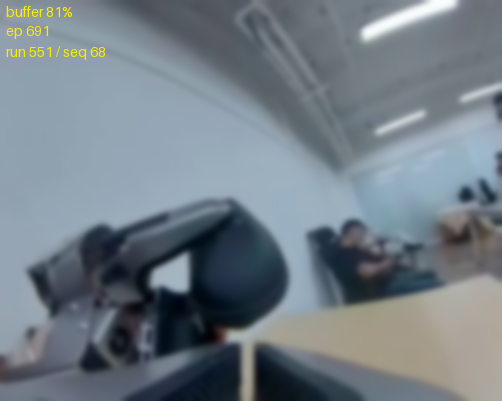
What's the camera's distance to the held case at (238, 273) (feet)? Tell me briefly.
The depth is 0.4 ft.
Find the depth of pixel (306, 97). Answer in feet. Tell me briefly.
Around 8.0 ft.
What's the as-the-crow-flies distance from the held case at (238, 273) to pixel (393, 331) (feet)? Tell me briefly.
roughly 2.1 ft
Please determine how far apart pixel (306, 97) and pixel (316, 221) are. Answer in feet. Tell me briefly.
4.9 ft or so.
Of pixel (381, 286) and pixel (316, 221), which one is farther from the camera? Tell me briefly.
Pixel (316, 221) is further.
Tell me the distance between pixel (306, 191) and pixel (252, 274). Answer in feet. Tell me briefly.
7.5 ft
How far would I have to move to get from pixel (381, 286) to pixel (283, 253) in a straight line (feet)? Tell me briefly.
I get 2.7 ft.
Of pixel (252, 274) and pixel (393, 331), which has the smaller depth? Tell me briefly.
Going with pixel (252, 274).
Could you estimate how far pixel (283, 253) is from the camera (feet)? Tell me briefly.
Pixel (283, 253) sits about 4.4 ft away.
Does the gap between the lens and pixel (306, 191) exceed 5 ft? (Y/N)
Y
